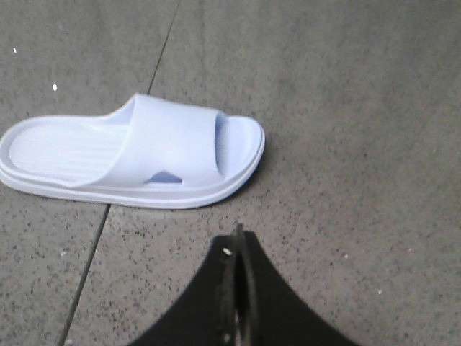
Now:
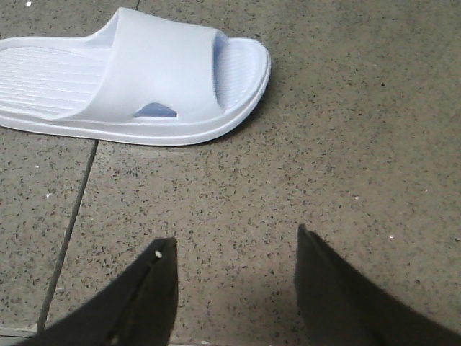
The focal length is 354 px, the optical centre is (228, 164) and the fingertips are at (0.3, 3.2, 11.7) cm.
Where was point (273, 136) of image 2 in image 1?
[268, 199]
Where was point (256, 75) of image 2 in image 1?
[252, 148]
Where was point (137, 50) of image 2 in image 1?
[150, 129]
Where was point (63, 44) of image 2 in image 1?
[84, 122]
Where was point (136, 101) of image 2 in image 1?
[147, 170]
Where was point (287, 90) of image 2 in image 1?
[279, 159]
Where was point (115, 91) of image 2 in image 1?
[130, 161]
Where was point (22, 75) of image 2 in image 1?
[47, 148]
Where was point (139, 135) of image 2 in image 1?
[147, 199]
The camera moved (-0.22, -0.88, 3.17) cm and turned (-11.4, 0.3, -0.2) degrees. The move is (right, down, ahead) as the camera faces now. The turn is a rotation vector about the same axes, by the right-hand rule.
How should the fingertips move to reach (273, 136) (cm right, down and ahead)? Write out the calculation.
Match in image 1: (268, 199)
Lens distortion: small
With the camera's turn undone = (268, 199) rotated by (11.4, -0.3, 0.2) degrees = (266, 128)
Parallax in y = 128 - 136 = -8 px, too small to triangulate
Depth: about 28.6 cm
Right of the camera = (x - centre x) * depth / focal length = (273 - 228) * 28.6 / 354 = 3.6 cm
Down from the camera = (y - centre y) * depth / focal length = (136 - 164) * 28.6 / 354 = -2.3 cm
From the fingertips = (right, down, depth) - fingertips = (3.6, -2.3, 28.6) - (0.3, 3.2, 11.7) = (3.3, -5.5, 16.9) cm
Would the fingertips close on that exact spot? no
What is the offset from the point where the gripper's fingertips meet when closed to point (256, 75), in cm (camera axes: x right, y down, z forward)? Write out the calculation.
Match in image 1: (252, 148)
Lens distortion: small
With the camera's turn undone = (252, 148) rotated by (11.4, -0.3, 0.2) degrees = (251, 76)
Parallax in x = 251 - 256 = -5 px, too small to triangulate
Depth: about 27.9 cm
Right of the camera = (x - centre x) * depth / focal length = (256 - 228) * 27.9 / 354 = 2.2 cm
Down from the camera = (y - centre y) * depth / focal length = (75 - 164) * 27.9 / 354 = -7.0 cm
From the fingertips = (right, down, depth) - fingertips = (2.2, -7.0, 27.9) - (0.3, 3.2, 11.7) = (1.9, -10.2, 16.2) cm
Would the fingertips close on that exact spot? no
